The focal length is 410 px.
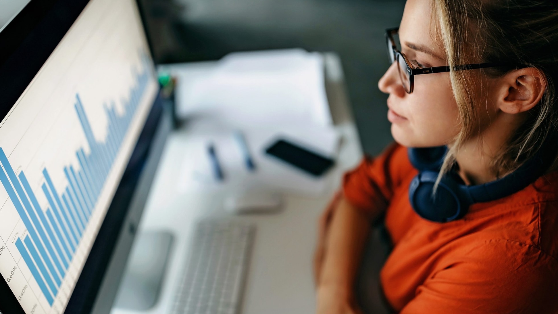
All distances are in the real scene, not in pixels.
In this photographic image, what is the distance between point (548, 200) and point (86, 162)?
70 cm

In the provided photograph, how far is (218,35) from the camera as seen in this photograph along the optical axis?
122 inches

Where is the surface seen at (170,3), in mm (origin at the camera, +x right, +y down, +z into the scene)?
(-718, -1013, 2703)

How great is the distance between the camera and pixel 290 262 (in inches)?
34.1

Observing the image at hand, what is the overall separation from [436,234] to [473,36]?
0.34 metres

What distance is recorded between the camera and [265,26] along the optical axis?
3.19 m

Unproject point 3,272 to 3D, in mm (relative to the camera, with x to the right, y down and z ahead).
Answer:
(-297, 125, 439)

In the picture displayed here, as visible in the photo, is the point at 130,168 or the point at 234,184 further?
the point at 234,184

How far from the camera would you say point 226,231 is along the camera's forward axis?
913mm

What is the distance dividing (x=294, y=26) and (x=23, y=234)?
2.95 metres

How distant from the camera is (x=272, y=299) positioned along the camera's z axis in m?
0.80

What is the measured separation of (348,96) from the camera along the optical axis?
2.51 metres

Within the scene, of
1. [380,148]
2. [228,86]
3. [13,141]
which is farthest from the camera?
[380,148]

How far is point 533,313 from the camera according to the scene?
581 millimetres

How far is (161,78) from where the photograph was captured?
121 centimetres

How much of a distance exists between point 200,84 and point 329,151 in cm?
53

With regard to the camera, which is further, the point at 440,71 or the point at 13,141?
the point at 440,71

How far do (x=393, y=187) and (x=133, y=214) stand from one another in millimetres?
569

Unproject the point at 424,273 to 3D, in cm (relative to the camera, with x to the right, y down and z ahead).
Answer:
(25, 20, 71)

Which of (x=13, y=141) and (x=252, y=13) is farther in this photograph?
(x=252, y=13)

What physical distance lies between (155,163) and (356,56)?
2.20 meters

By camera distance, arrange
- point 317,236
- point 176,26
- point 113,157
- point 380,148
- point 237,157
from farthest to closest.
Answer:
point 176,26 → point 380,148 → point 237,157 → point 317,236 → point 113,157

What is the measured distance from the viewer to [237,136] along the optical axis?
1.17 metres
